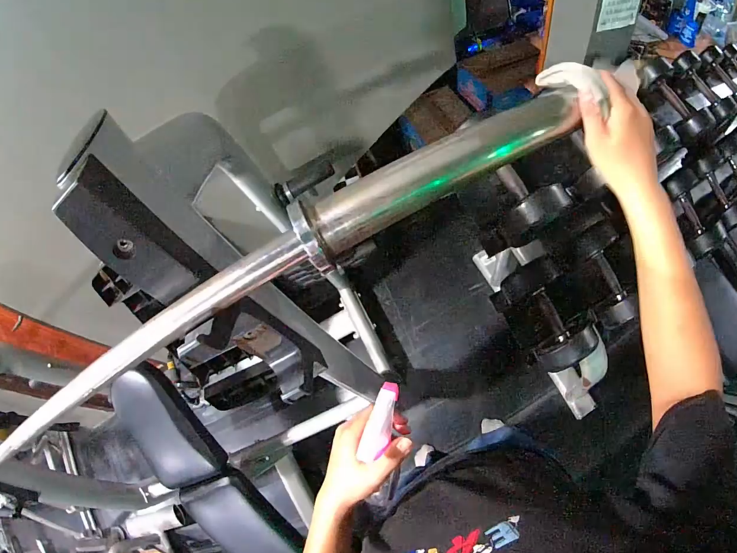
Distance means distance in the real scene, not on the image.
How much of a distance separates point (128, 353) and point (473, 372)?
1259 mm

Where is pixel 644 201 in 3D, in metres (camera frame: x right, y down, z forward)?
(0.256, -0.070, 0.263)

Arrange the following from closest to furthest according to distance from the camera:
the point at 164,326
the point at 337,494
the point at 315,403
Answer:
the point at 164,326 → the point at 337,494 → the point at 315,403

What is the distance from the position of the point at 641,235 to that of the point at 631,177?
0.058 m

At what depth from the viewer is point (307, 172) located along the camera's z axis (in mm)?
990

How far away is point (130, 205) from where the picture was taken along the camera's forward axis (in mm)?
247

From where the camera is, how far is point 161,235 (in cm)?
27.1

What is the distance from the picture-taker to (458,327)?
141.5 cm

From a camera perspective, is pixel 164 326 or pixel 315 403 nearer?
pixel 164 326

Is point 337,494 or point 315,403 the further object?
point 315,403

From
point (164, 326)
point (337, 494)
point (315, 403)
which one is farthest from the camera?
point (315, 403)

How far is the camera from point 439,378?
1.402 m

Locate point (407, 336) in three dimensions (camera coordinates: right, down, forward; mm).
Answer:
(159, 246, 1482)

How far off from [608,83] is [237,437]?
1737mm

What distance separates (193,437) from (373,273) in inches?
41.94

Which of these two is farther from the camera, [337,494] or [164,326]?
[337,494]

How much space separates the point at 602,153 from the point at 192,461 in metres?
1.066

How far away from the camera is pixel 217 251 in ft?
1.277

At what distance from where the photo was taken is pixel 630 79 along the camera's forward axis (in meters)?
0.272

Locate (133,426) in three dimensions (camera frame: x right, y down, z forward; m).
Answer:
(-0.664, 0.408, 0.792)

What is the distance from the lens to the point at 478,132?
0.289 meters

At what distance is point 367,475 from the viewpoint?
13.66 inches

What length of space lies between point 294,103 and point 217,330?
0.745 meters
